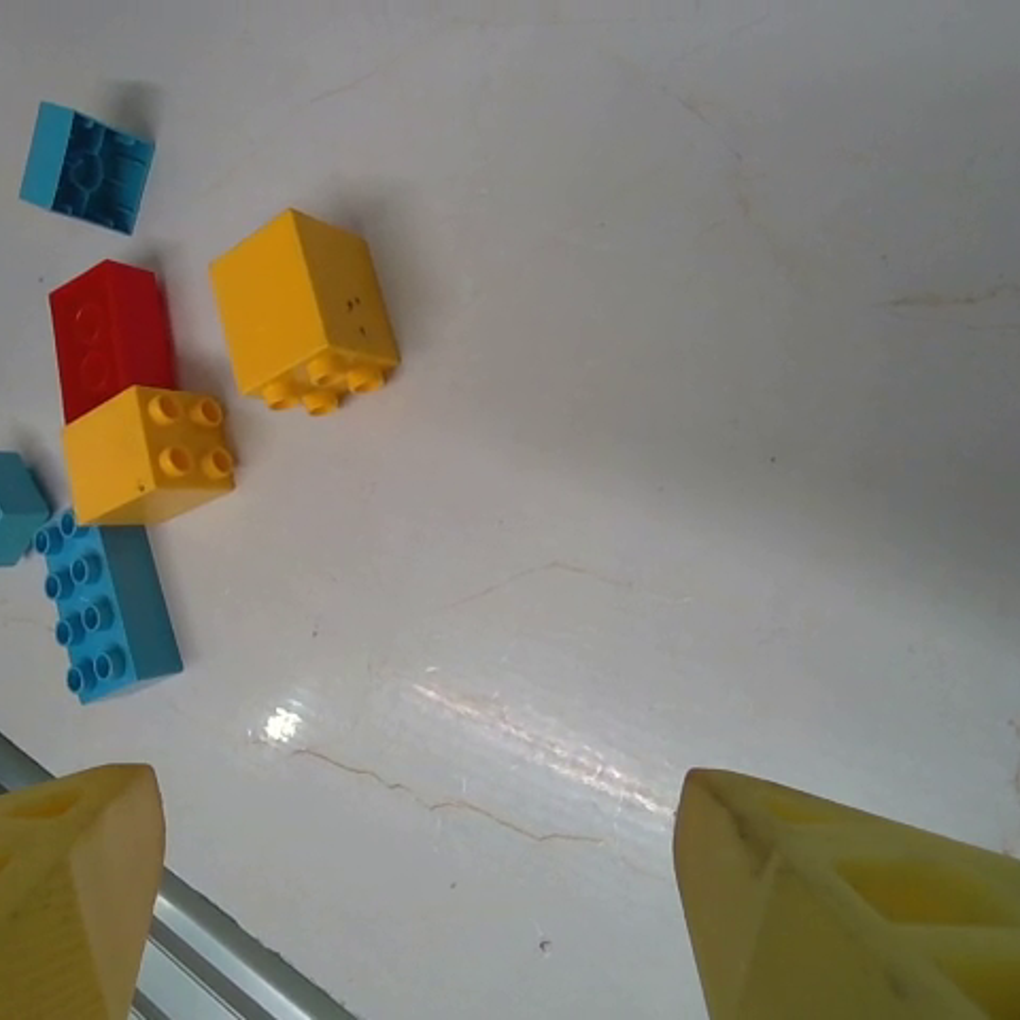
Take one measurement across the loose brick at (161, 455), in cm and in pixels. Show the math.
Physical size: about 5.2 cm
Edges: (64, 455), (232, 455)
Size in pixels = 232 - 64 = 168 px
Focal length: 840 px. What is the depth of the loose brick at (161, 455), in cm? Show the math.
Distance = focal length * physical size / size in pixels = 840 * 5.2 / 168 = 26.0 cm
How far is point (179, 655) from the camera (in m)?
0.276
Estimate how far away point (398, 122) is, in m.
0.227
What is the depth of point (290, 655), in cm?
24.9
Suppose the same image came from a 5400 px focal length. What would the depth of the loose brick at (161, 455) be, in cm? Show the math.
Distance = focal length * physical size / size in pixels = 5400 * 5.2 / 168 = 167.1 cm
